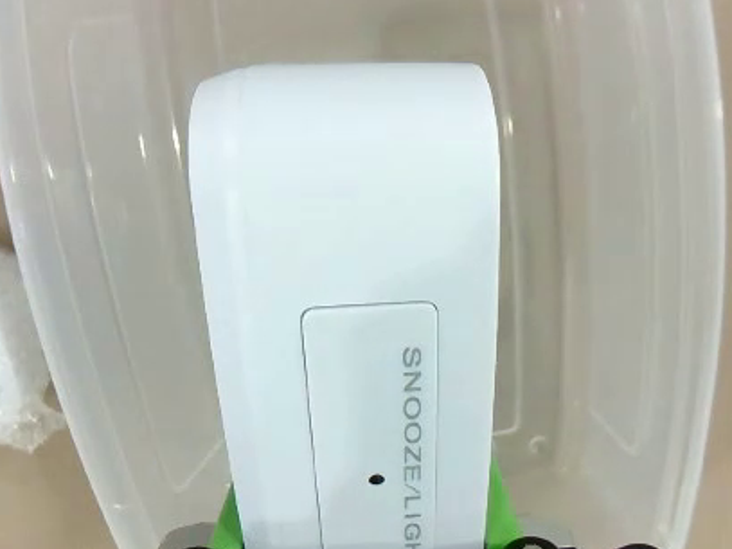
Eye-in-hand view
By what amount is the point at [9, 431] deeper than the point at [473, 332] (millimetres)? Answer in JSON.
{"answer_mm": 172}
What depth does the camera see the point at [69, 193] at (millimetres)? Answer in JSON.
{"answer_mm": 200}
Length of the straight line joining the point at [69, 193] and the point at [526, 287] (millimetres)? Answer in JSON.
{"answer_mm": 193}
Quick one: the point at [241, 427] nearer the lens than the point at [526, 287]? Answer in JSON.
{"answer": true}
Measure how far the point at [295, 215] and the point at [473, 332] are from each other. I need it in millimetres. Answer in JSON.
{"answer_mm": 32}
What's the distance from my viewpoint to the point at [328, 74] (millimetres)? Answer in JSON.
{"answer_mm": 92}
